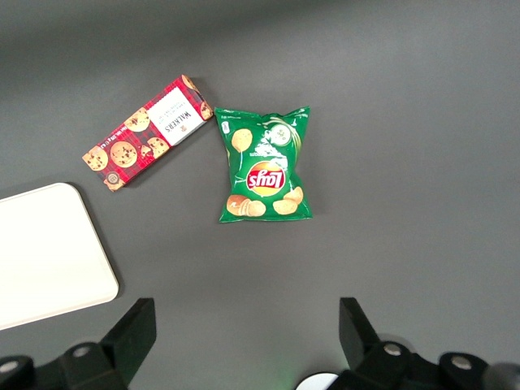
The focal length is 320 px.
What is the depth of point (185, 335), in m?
0.64
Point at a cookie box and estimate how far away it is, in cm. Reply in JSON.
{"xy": [179, 110], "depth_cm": 50.9}
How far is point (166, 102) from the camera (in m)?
0.51
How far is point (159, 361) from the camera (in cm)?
66.3
